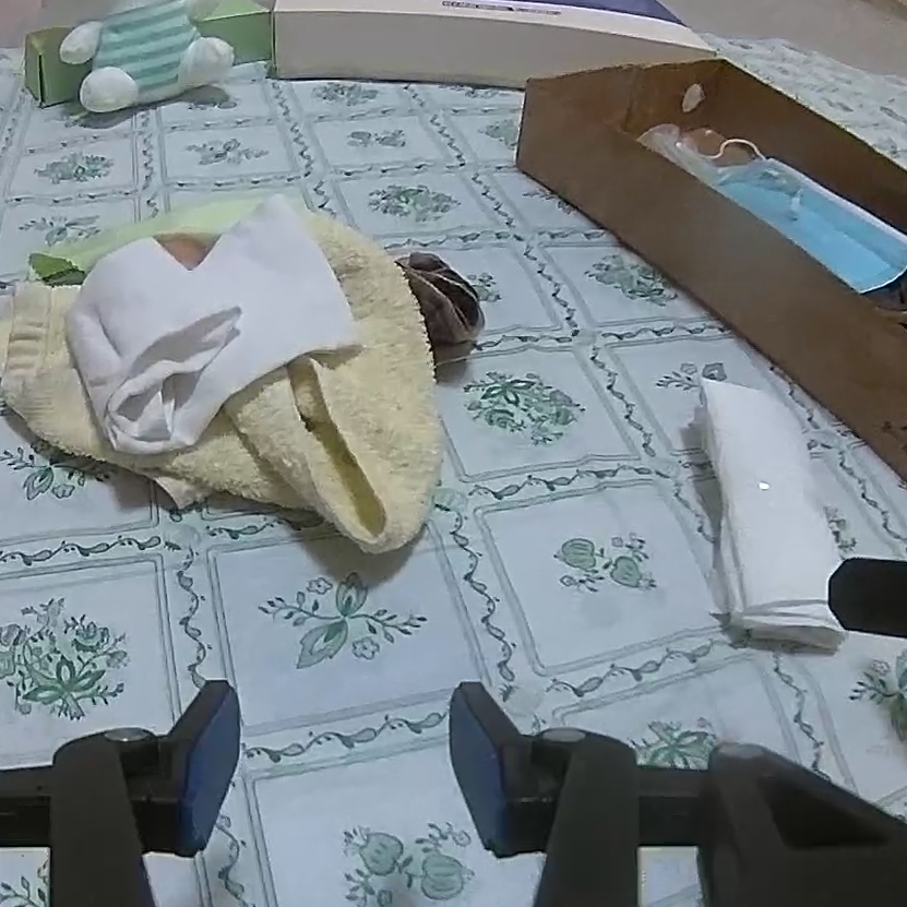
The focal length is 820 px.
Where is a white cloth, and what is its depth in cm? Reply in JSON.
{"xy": [169, 338], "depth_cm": 28.5}
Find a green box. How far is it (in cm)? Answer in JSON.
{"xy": [242, 23], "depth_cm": 56.8}
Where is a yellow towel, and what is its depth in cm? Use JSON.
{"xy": [339, 437], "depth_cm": 28.4}
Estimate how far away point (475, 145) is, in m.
0.51
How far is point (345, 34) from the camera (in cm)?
54.4
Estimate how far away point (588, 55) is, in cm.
55.2
